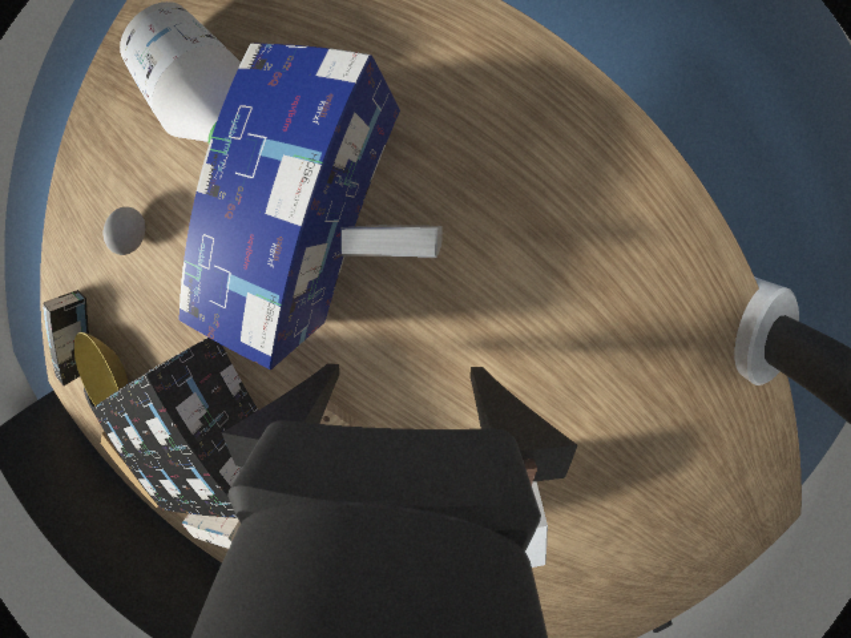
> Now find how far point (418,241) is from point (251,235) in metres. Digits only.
0.067
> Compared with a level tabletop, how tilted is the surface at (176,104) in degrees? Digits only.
32
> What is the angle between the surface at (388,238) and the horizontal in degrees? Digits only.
0
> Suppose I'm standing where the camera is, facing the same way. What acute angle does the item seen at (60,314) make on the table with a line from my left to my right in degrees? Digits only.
67
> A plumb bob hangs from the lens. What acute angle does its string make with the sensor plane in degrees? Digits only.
72
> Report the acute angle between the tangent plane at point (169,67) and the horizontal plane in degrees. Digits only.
11
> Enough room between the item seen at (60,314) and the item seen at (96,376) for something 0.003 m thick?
Yes.
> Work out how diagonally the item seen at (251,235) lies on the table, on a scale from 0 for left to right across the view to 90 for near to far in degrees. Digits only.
69
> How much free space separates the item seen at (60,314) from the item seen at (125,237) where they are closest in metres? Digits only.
0.144
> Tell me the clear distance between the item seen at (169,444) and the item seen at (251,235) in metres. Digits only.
0.052
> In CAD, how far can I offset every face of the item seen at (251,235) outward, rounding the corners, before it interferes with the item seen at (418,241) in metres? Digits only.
0.011
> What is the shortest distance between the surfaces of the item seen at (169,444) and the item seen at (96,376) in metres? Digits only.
0.009
